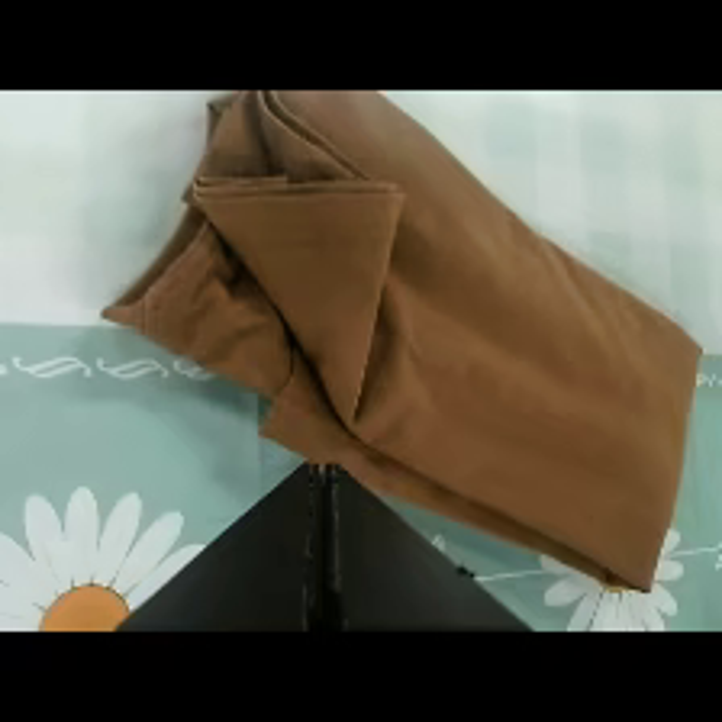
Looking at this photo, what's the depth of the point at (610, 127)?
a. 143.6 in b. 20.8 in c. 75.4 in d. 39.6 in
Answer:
b. 20.8 in
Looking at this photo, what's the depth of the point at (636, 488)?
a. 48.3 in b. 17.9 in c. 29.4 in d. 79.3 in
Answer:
b. 17.9 in
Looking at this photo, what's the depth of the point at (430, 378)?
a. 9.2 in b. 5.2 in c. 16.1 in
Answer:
c. 16.1 in
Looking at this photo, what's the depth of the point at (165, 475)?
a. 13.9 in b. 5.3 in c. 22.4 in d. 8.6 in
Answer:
a. 13.9 in
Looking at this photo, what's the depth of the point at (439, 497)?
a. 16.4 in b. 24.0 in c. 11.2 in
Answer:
a. 16.4 in
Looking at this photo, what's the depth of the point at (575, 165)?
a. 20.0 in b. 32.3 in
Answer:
a. 20.0 in
